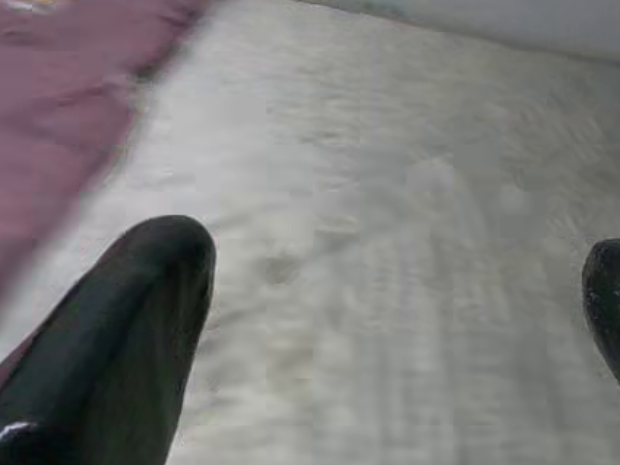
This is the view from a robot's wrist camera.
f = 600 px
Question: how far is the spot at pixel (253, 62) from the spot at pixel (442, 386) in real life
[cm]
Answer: 66.6 centimetres

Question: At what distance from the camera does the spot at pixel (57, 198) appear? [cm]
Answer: 63.9 centimetres

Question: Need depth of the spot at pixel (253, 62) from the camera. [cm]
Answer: 99.2 centimetres

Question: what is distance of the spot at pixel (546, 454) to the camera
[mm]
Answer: 482 millimetres

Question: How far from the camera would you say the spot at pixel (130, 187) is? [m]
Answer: 0.686 metres

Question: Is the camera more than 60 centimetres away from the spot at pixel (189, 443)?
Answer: No

